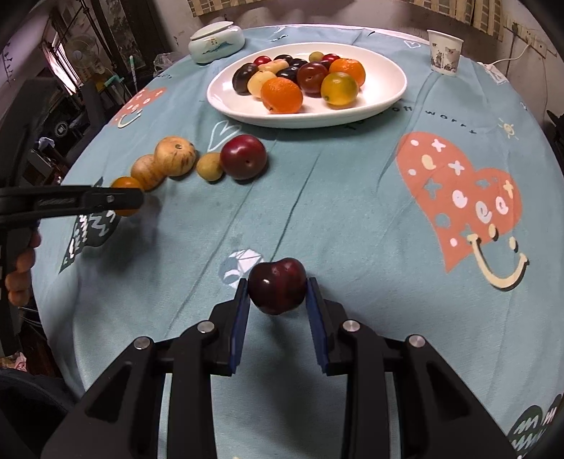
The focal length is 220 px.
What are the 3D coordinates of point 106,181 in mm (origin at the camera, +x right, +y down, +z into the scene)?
(-257, -71, 244)

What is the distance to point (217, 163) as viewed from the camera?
0.187 metres

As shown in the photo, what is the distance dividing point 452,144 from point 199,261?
0.270m

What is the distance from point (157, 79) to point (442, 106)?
602 millimetres

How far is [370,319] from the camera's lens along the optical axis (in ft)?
0.412

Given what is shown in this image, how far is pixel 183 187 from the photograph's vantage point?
8.05 inches

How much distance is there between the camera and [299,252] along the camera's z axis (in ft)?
0.505

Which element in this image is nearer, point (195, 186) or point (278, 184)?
point (278, 184)

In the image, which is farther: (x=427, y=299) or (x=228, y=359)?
(x=427, y=299)

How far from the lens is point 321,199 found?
0.169m

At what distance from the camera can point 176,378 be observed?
0.048 metres

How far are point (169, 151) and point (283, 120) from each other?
0.114 metres

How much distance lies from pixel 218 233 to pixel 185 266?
0.038 m

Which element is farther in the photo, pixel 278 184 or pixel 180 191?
pixel 180 191

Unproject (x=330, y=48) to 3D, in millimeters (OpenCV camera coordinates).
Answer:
(81, -298, 267)

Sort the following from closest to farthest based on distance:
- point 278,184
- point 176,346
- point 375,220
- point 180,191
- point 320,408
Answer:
point 176,346
point 320,408
point 375,220
point 278,184
point 180,191

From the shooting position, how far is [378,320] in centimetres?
12.4

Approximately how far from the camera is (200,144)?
22.9 cm

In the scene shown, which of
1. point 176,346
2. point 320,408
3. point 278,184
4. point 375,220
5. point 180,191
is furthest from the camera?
point 180,191

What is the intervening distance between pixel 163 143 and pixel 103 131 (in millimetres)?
338

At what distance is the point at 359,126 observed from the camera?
19.8 cm

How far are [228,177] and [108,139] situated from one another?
1.095ft

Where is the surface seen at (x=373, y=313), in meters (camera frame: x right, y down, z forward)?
(0.059, 0.054, 0.127)
